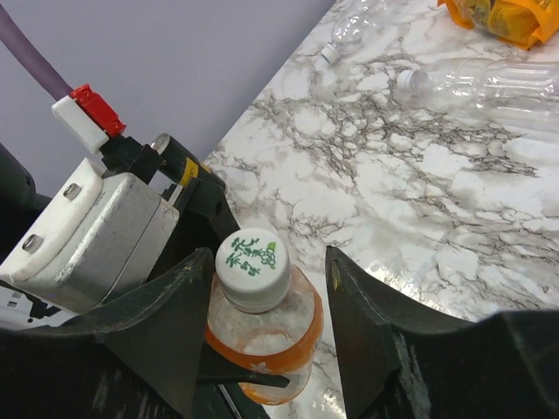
> Could you tell me whether the white cap located at column 253, row 265 would fit into a gap 3 inches wide? Return a boolean.
true
> When you look at this picture and think about how far things are from the camera, which would you say is nearer, the bottle located at column 513, row 92 or the white cap located at column 253, row 265?
the white cap
